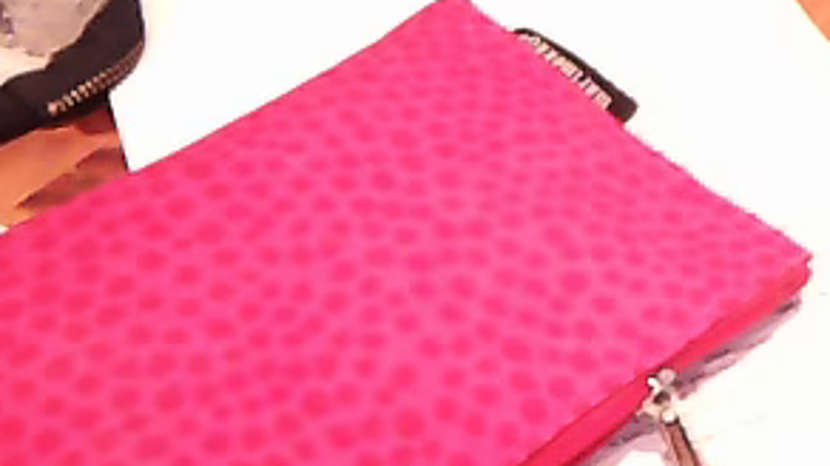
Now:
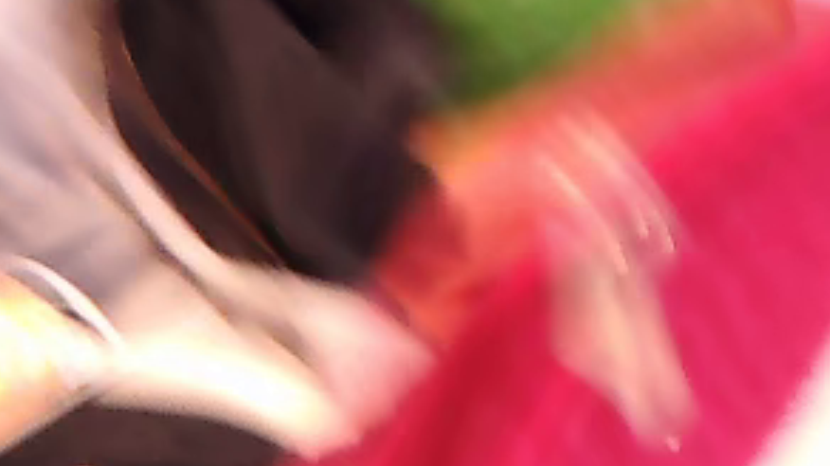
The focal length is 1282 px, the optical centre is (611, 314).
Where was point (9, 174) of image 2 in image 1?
out of view
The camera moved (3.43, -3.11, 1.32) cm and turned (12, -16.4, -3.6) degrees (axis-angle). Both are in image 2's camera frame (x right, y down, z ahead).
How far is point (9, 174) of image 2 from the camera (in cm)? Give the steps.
Match in image 1: out of view, so can't triangulate
Depth ≈ 44.2 cm
